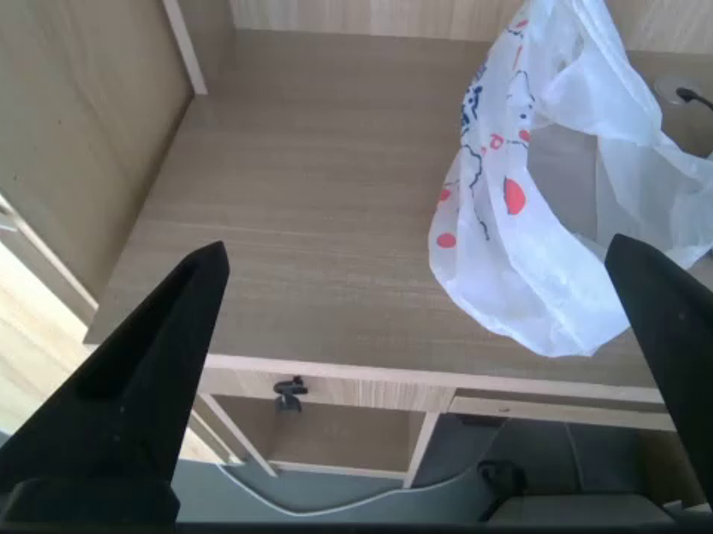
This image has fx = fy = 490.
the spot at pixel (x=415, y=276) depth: 17in.
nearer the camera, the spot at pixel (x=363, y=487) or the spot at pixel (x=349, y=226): The spot at pixel (x=349, y=226).
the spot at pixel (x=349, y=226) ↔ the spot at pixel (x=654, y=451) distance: 33in.
